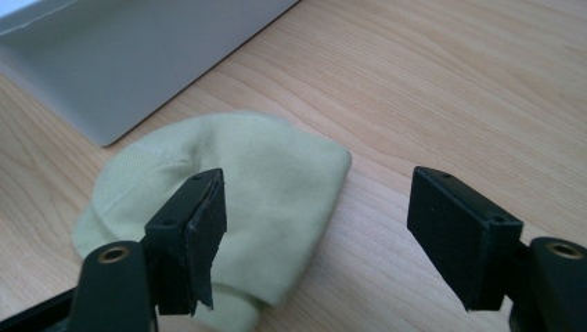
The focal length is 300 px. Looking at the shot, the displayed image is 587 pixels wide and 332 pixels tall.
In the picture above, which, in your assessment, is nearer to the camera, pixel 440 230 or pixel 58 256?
pixel 440 230

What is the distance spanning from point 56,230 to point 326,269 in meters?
0.127

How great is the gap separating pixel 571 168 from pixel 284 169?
0.162 metres

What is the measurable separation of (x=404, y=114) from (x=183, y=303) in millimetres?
162

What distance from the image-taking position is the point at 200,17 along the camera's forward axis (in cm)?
16.4

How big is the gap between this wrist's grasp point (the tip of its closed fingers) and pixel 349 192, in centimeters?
4.7

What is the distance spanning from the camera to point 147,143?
129mm

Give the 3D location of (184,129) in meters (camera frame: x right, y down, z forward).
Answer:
(-0.049, -0.017, 0.137)

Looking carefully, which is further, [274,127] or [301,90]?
[301,90]

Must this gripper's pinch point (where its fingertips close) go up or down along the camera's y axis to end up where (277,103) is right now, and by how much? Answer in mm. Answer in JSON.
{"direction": "up", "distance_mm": 45}

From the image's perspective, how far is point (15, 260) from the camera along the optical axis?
0.132 meters

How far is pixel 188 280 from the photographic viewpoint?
0.210 feet

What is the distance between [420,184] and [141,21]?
5.37 inches

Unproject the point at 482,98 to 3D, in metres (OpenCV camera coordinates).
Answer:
(0.121, -0.043, 0.191)

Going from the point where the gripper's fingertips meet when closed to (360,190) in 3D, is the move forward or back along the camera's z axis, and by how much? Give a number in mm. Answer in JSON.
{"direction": "forward", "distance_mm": 43}

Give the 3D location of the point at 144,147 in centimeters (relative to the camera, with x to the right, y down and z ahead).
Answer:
(-6.3, -0.8, 12.7)

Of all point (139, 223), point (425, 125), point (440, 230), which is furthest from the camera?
point (425, 125)

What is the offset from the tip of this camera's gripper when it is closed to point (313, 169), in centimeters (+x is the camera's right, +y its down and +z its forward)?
(0.0, -0.5, 2.0)

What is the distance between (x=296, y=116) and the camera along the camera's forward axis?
0.179 m

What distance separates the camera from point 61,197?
148 mm

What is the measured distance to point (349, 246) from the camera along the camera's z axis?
14.0cm

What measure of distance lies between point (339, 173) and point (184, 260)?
0.283 ft

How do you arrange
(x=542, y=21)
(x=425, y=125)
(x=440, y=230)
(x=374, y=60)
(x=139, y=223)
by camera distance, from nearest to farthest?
(x=440, y=230) → (x=139, y=223) → (x=425, y=125) → (x=374, y=60) → (x=542, y=21)

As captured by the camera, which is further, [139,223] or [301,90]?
[301,90]

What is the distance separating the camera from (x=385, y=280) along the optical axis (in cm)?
13.3

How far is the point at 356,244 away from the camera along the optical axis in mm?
141

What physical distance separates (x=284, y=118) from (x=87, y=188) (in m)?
0.110
